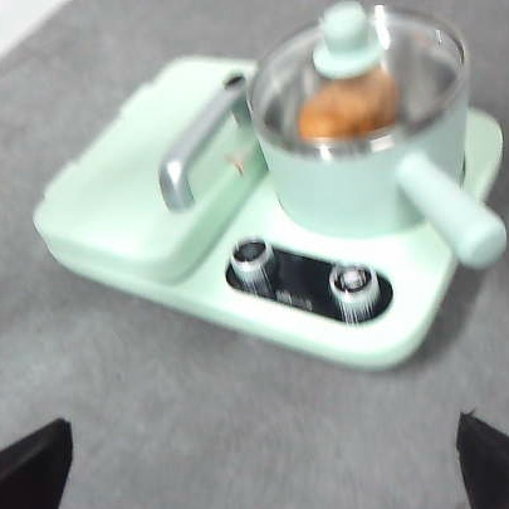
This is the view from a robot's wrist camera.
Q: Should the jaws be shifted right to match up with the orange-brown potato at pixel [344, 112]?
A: yes
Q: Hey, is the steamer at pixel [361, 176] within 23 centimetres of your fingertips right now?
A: no
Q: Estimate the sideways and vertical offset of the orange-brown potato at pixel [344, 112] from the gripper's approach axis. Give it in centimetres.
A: Shift 5.7 centimetres to the right and 5.0 centimetres up.
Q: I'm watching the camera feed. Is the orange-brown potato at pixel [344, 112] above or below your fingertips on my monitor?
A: In the photo, the orange-brown potato at pixel [344, 112] is above the fingertips.
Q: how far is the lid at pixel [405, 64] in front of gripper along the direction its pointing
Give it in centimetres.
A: Something like 35.3 centimetres.
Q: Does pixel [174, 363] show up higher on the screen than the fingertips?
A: Yes.
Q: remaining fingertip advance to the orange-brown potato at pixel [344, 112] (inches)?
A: Still 12.5 inches.
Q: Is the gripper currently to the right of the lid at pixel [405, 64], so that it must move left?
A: no
